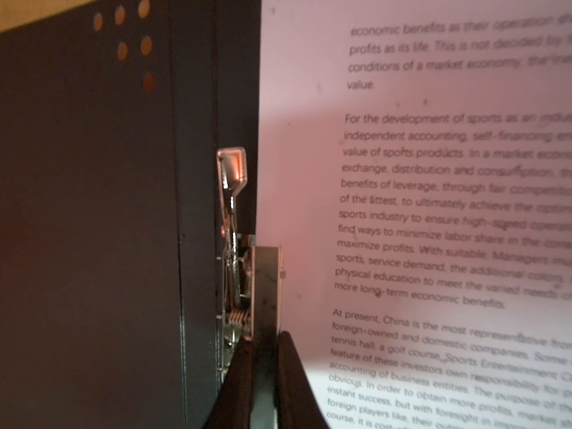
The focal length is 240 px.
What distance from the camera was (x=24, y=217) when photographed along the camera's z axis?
0.123 metres

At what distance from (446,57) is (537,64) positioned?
2.6 centimetres

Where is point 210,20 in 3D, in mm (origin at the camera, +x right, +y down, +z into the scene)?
(-32, -76, 96)

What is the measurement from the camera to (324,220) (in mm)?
103

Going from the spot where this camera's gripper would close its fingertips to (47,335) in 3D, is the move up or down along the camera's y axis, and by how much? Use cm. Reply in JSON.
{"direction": "down", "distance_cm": 2.1}

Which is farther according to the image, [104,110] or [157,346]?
[157,346]

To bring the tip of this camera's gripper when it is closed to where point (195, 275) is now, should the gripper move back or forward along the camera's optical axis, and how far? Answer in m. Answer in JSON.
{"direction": "forward", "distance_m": 0.023}

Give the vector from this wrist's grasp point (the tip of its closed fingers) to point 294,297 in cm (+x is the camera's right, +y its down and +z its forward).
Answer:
(1.3, -1.2, 1.6)

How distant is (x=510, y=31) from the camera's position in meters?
0.081

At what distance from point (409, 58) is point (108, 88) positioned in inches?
5.04

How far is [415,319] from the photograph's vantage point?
0.103m

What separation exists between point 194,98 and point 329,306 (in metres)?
0.104

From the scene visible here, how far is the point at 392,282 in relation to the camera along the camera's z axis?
3.97 inches

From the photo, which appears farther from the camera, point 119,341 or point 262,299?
point 119,341

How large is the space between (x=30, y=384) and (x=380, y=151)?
0.242 meters

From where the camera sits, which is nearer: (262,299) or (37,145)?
(262,299)

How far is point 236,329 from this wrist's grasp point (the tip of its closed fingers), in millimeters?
25

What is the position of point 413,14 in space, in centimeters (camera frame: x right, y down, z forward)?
(4.3, -6.4, 8.4)

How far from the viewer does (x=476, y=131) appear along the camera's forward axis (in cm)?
8.7

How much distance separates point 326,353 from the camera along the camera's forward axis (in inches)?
4.38

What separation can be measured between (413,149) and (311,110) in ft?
0.131

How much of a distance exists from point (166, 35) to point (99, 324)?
5.70 inches

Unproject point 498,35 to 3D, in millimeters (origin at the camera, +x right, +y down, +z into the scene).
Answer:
(68, -54, 82)

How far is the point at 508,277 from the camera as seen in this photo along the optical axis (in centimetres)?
9.3

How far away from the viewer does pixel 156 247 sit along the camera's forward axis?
11.6 cm
